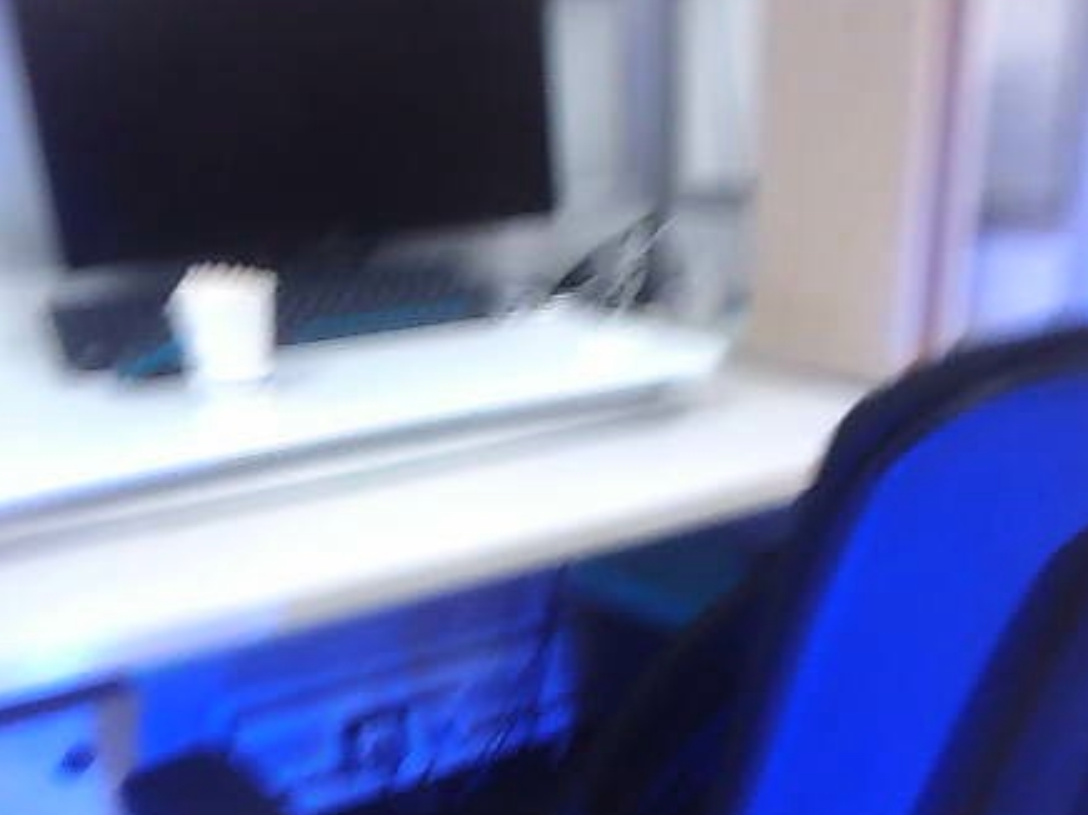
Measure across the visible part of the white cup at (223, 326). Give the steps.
True size ≈ 8.2 cm
Edges: (173, 326), (276, 326)
Size in the image = 276 − 173 = 103 px
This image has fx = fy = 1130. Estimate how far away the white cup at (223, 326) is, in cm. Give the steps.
Distance from the camera = focal length × true size ÷ size in the image = 1130 × 8.2 ÷ 103 = 90.0 cm
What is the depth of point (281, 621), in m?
0.676
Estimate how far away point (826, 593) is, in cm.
25.7
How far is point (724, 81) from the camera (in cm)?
121.0
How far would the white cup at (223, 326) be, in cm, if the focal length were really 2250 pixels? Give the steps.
Distance from the camera = focal length × true size ÷ size in the image = 2250 × 8.2 ÷ 103 = 179.1 cm
